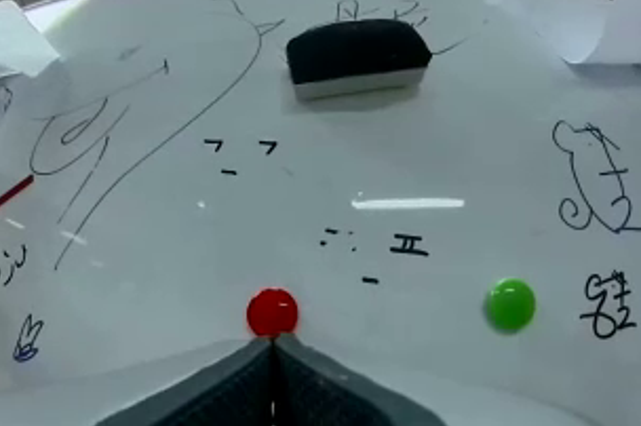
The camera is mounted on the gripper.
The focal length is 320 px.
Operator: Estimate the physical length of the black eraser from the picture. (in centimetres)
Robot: Best guess, 11.4 cm.
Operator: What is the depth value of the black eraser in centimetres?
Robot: Maybe 24.1 cm.
